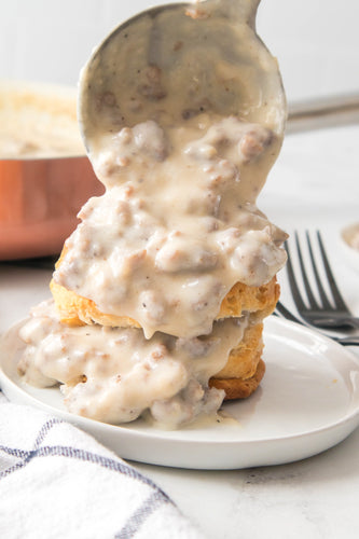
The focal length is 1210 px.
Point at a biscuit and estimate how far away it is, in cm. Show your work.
Location: (229, 305)
Endpoints: (58, 309), (276, 301)
Size in the image = √((276 - 58)² + (309 - 301)²) = 218 px
Real size ≈ 7.9 cm
Depth = focal length × real size / size in the image = 1210 × 7.9 / 218 = 43.8 cm
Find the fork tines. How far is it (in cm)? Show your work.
Location: (316, 273)
Endpoints: (297, 232), (327, 325)
Size in the image = √((327 - 297)² + (325 - 232)²) = 98 px
Real size ≈ 4.5 cm
Depth = focal length × real size / size in the image = 1210 × 4.5 / 98 = 55.6 cm
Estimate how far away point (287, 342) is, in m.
0.501
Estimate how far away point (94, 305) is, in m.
0.428
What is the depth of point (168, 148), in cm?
45.1
